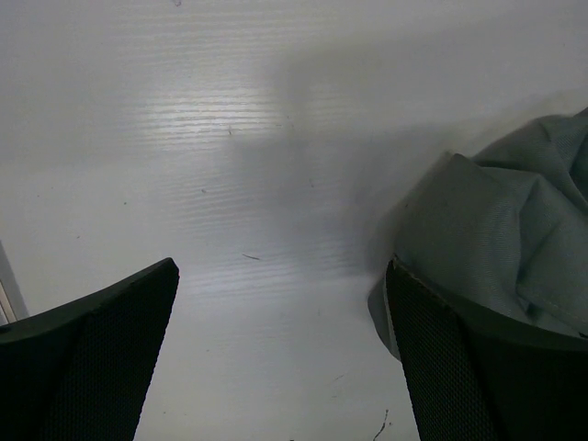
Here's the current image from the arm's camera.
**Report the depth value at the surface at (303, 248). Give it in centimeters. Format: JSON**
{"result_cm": 25.9}

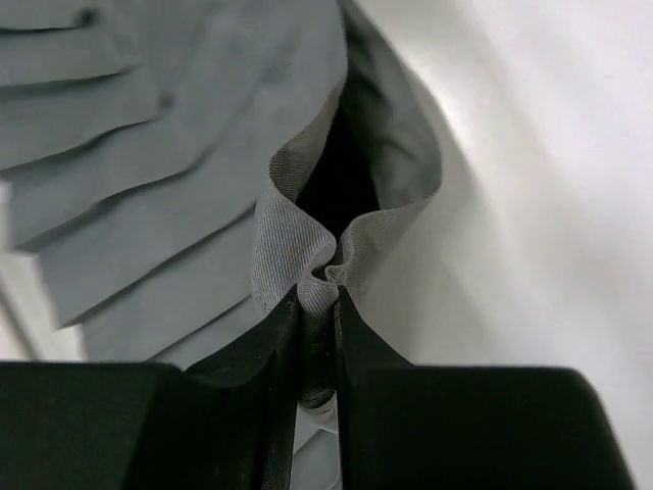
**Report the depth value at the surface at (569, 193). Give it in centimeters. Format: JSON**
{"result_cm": 23.5}

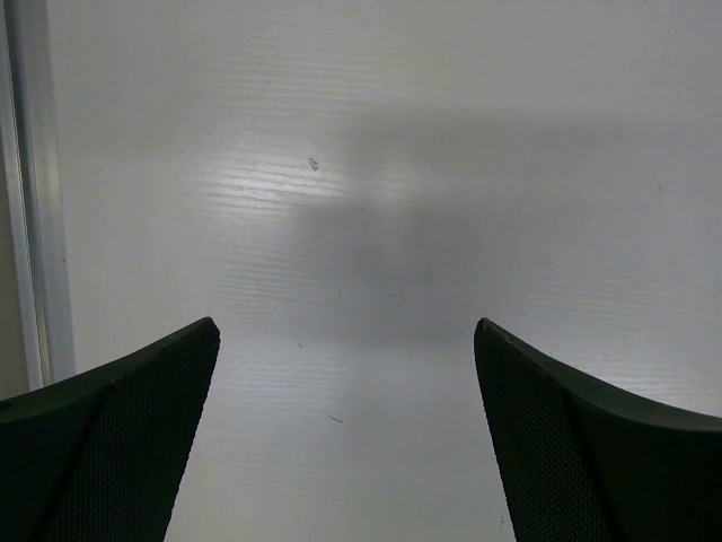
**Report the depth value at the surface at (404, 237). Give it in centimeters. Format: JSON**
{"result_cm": 27.8}

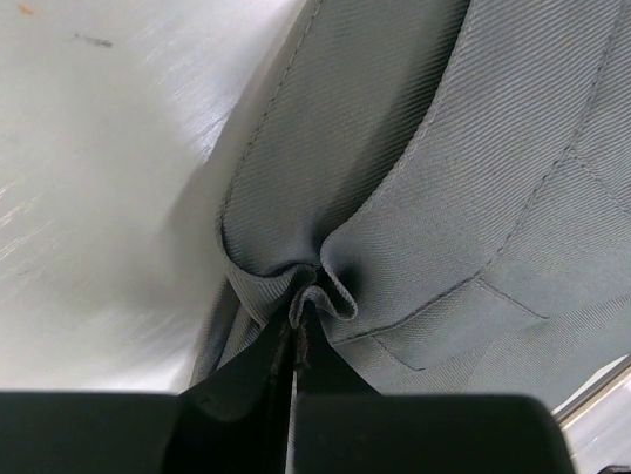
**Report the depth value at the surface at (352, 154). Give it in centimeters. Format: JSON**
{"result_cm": 12.9}

